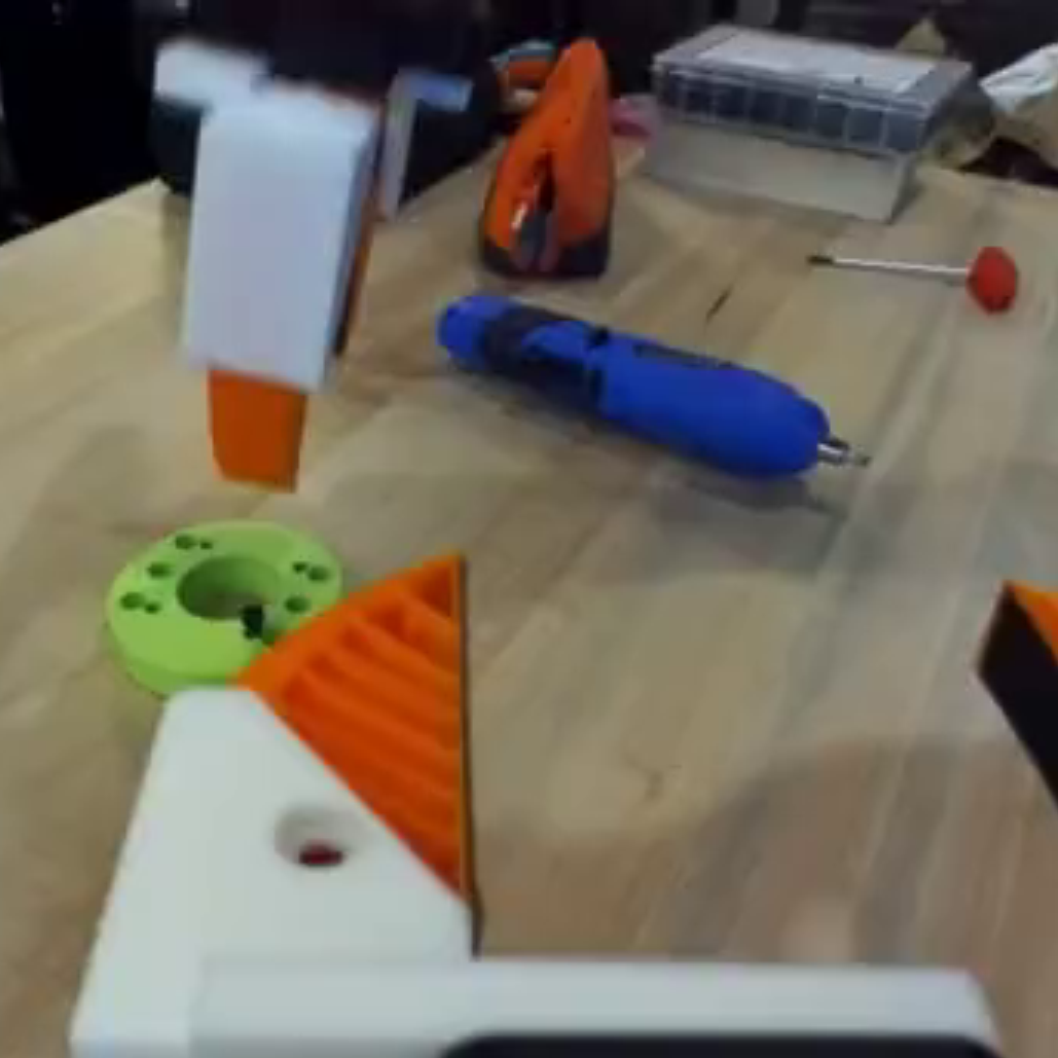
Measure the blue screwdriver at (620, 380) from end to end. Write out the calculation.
Actual size ≈ 22.3 cm
Opposite edges: (440, 320), (864, 462)
Size in pixels = √((864 − 440)² + (462 − 320)²) = 447 px
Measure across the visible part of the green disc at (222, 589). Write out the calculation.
Actual size ≈ 8.5 cm
Opposite edges: (123, 665), (295, 534)
Size in pixels = √((295 − 123)² + (665 − 534)²) = 216 px
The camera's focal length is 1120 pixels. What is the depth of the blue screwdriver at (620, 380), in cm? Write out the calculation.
Depth = focal length × actual size / size in pixels = 1120 × 22.3 / 447 = 55.9 cm
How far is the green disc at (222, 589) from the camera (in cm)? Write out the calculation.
Depth = focal length × actual size / size in pixels = 1120 × 8.5 / 216 = 44.1 cm
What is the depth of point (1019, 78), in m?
1.233
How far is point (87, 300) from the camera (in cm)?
65.6
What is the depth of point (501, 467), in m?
0.530
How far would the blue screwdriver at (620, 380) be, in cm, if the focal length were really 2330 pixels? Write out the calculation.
Depth = focal length × actual size / size in pixels = 2330 × 22.3 / 447 = 116.2 cm
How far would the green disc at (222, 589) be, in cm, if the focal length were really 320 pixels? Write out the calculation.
Depth = focal length × actual size / size in pixels = 320 × 8.5 / 216 = 12.6 cm
